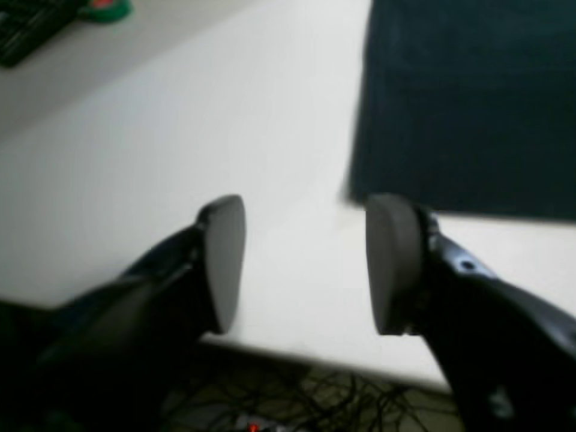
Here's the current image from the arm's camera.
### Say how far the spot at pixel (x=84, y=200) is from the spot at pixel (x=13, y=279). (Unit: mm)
74 millimetres

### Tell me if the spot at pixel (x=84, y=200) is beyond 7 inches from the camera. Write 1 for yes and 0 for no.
1

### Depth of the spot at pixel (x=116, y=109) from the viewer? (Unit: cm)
33.7 centimetres

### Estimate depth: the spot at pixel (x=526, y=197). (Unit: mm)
215 millimetres

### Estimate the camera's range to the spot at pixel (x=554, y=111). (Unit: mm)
245 millimetres

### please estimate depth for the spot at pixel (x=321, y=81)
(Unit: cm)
30.9 centimetres

